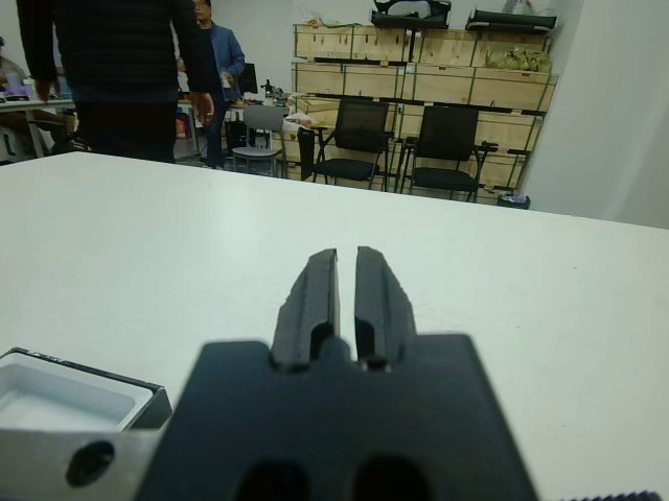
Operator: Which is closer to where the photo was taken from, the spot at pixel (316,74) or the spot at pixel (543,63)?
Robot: the spot at pixel (543,63)
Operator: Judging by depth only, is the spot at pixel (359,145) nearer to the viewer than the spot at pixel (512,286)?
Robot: no
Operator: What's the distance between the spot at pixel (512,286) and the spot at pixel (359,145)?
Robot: 2.39 meters
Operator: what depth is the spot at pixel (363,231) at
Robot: 0.44 meters
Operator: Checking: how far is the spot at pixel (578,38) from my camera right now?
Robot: 1.97 meters
